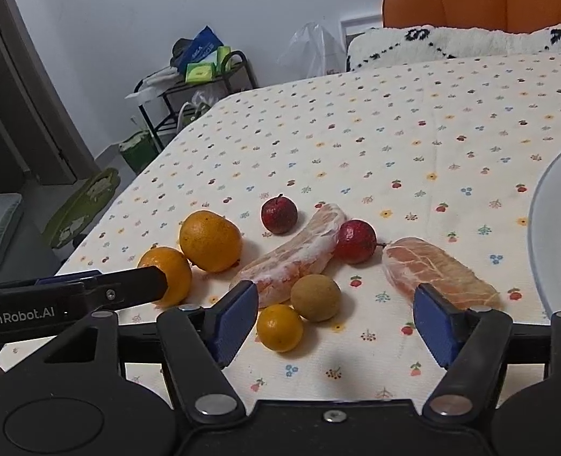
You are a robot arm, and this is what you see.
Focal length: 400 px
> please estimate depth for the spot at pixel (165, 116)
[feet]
7.0 ft
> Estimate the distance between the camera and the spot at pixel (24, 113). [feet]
7.9 ft
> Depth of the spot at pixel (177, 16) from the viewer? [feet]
6.0 ft
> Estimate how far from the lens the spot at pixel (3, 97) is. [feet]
7.9 ft
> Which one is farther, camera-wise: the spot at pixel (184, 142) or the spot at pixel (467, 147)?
The spot at pixel (184, 142)
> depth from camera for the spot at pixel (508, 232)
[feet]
0.7 ft
